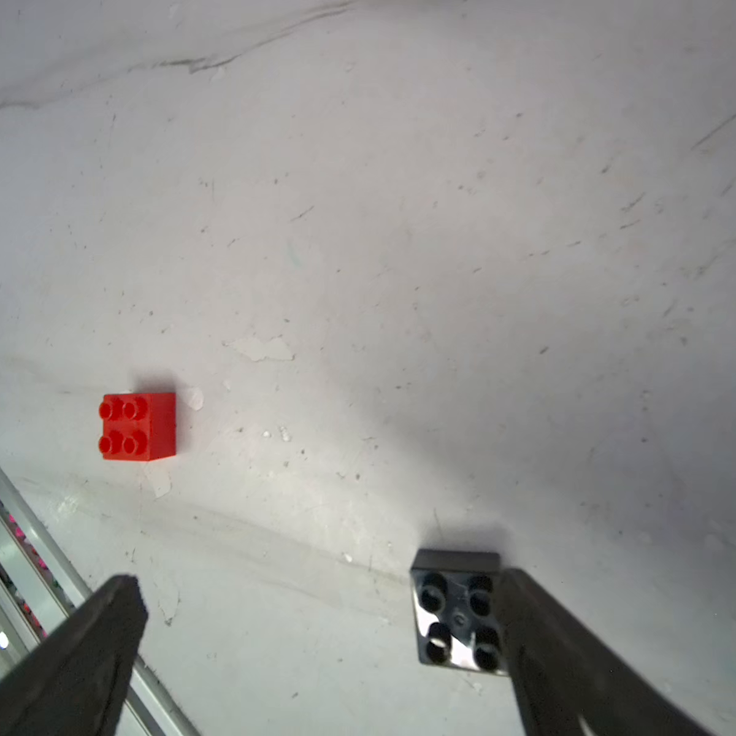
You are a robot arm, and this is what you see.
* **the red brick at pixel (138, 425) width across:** 0.037 m
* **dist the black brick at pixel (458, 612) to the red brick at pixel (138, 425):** 0.160 m
